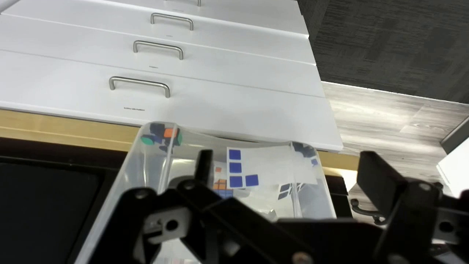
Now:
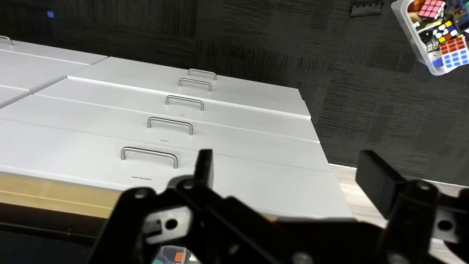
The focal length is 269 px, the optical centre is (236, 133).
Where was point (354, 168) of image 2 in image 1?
[349, 87]
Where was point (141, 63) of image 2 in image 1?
out of view
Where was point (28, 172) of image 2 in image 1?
[17, 106]
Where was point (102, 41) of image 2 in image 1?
out of view
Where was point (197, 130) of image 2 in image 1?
[188, 54]
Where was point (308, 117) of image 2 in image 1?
[306, 36]
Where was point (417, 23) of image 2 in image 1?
out of view
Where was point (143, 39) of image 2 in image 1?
out of view
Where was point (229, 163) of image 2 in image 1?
[222, 91]
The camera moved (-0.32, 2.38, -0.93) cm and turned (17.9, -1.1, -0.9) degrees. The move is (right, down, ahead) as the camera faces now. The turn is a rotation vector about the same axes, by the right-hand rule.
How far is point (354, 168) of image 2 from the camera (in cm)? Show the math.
Match in image 1: (349, 87)
Lens distortion: small
With the camera's turn undone = (349, 87) rotated by (-17.9, 1.1, 0.9) degrees = (355, 174)
Disparity in y = 174 - 168 = 6 px, too small to triangulate
Estimated depth ≈ 139.9 cm
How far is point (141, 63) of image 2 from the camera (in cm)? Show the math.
Match in image 1: out of view, so can't triangulate
Estimated depth ≈ 106.5 cm
